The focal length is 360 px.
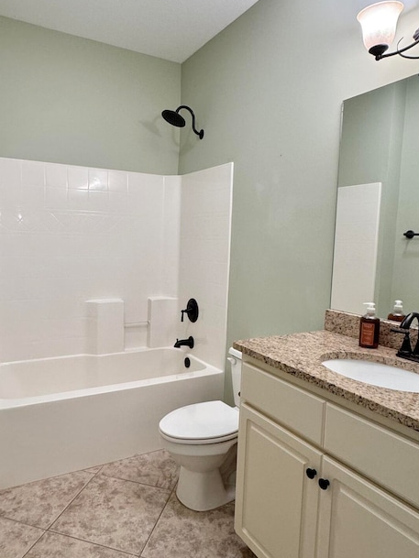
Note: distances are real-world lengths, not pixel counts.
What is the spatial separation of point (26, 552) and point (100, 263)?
1761mm

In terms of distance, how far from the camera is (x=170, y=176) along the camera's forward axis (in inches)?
114

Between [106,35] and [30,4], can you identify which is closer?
[30,4]

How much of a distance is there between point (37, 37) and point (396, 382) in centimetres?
284

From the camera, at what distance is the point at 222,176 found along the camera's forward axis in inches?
94.9

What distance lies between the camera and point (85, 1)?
2.04 m

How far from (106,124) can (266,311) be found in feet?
5.94

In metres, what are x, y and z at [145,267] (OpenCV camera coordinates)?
(-0.53, -0.10, 2.85)

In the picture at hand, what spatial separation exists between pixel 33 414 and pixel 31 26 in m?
2.45

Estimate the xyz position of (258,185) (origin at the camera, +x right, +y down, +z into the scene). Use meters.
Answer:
(0.28, -0.55, 2.14)

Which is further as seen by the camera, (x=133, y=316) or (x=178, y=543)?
(x=133, y=316)

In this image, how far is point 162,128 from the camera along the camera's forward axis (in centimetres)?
284

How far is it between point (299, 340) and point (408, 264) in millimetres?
507

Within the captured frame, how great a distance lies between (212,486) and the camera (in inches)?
70.6

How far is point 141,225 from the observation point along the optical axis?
281 cm

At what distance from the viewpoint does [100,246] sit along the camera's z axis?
8.69 feet

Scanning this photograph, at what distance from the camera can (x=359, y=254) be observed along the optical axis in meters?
1.62

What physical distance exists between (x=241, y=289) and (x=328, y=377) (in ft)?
3.98

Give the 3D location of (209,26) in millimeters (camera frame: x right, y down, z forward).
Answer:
(-6, -1656, 2323)

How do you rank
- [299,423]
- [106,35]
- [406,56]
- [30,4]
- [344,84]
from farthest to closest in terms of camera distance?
[106,35], [30,4], [344,84], [406,56], [299,423]

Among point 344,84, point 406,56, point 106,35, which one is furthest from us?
point 106,35

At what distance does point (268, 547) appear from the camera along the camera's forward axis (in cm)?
131
